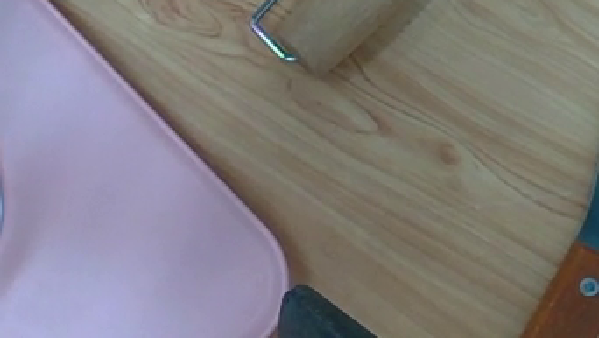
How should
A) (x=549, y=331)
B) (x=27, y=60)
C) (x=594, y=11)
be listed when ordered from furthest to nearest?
(x=27, y=60), (x=594, y=11), (x=549, y=331)

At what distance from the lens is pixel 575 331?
311 mm

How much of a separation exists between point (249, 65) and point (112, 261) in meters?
0.11

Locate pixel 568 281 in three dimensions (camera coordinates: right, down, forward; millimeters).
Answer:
(103, 44, 315)

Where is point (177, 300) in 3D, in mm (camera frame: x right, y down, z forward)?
(-56, 60, 340)

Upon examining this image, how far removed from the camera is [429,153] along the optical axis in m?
0.34

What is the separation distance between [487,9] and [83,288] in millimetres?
218

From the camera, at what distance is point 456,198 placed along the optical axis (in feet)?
1.09

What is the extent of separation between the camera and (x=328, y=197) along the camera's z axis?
0.34 m

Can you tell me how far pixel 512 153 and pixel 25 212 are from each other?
0.22 metres

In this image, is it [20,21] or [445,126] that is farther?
[20,21]

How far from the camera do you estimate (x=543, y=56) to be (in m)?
0.34

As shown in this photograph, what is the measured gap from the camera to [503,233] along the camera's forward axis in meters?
0.33

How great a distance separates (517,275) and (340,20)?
12.8 centimetres

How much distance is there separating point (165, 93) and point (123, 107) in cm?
2.2

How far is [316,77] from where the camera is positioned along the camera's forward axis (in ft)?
1.13

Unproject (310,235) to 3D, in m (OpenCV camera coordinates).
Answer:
(0.004, 0.030, 0.338)

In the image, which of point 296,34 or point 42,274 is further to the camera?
point 42,274

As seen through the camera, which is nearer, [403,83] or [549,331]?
[549,331]

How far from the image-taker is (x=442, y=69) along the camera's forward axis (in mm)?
339

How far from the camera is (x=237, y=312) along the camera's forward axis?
336 millimetres

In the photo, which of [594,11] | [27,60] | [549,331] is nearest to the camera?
[549,331]

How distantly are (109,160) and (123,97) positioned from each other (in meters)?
0.03
